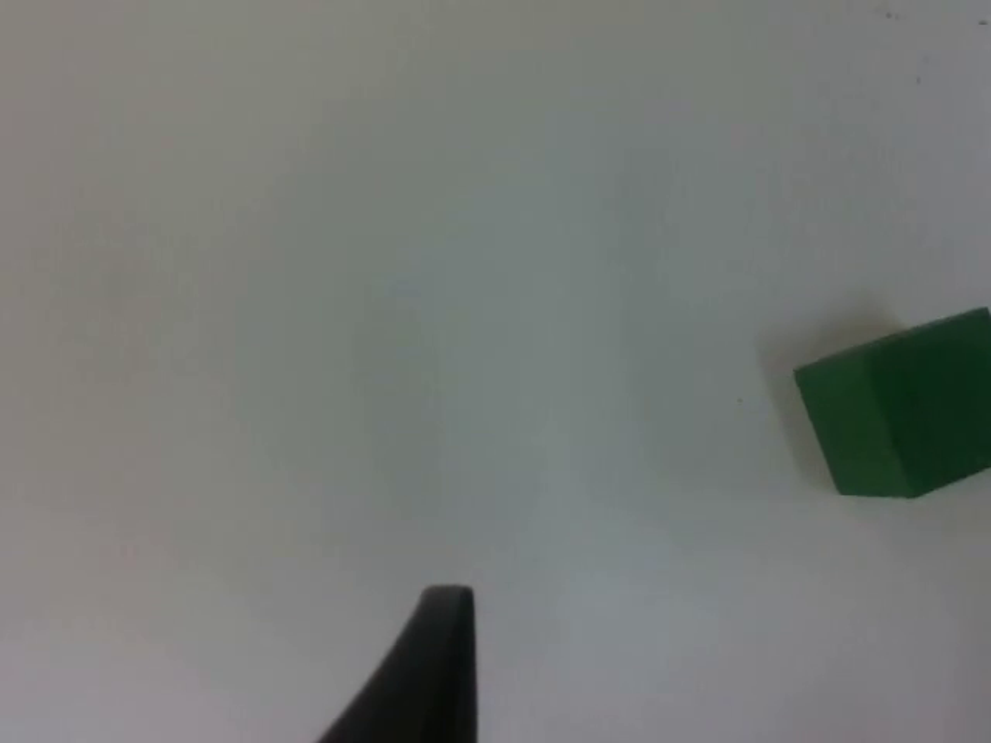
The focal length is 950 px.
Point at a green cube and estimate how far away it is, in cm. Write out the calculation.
Position in the image: (905, 406)
Endpoints: (888, 335), (939, 488)
Span in the image = sqrt((939 - 888)**2 + (488 - 335)**2) = 161 px
True span ~ 5.2 cm
Distance from the camera = focal length * true span / span in the image = 950 * 5.2 / 161 = 30.7 cm
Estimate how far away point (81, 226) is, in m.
0.321
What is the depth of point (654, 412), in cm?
34.4
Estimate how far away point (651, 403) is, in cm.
34.4
